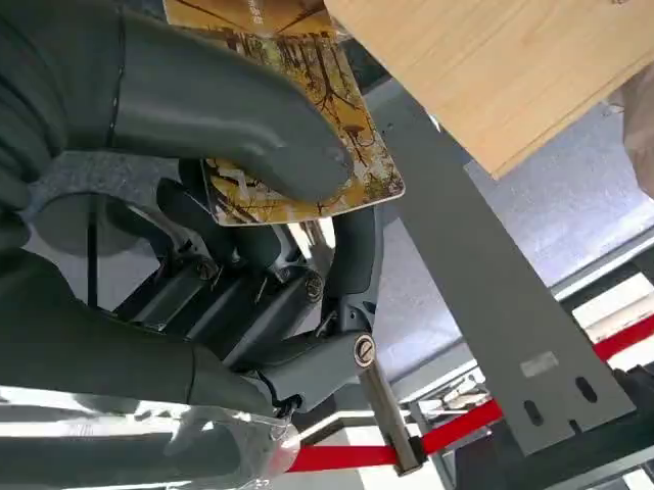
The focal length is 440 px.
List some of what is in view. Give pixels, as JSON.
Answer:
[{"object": "card", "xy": [370, 176]}]

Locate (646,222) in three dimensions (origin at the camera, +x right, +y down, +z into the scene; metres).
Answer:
(1.849, -0.133, 2.522)

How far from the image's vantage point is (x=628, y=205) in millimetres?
2312

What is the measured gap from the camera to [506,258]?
0.952 meters

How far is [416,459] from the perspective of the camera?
1067 millimetres

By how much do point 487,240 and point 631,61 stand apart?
0.609 metres

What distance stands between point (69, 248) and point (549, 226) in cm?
209.3

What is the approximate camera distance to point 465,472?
2.672 ft

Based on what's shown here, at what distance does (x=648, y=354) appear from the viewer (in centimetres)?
248.7

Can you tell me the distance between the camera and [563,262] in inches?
101.90

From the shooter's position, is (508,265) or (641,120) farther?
(508,265)

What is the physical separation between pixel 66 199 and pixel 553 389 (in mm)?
1179

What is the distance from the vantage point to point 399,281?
217.7cm

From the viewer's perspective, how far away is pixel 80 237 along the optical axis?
1.211m

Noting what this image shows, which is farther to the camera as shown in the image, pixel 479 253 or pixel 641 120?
pixel 479 253

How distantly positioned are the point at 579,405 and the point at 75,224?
1227mm

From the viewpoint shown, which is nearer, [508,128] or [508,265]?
[508,128]

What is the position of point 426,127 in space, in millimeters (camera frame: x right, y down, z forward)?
(286, -339, 1269)
